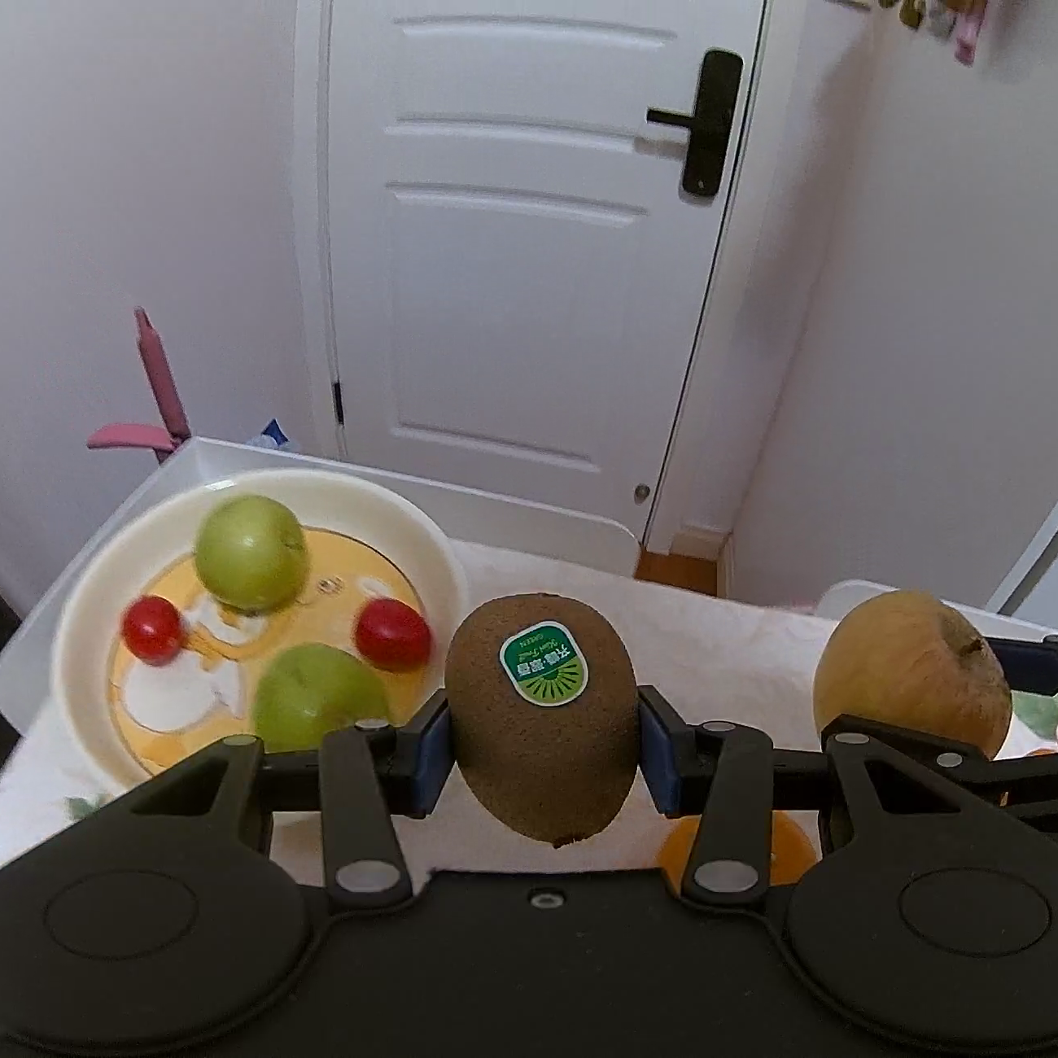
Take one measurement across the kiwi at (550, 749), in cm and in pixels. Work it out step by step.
Actual span ~ 6.2 cm
Edge pixels: (522, 594), (568, 844)
Span in pixels = sqrt((568 - 522)**2 + (844 - 594)**2) = 254 px
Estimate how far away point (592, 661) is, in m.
0.133
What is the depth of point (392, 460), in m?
1.438
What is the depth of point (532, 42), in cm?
74.1
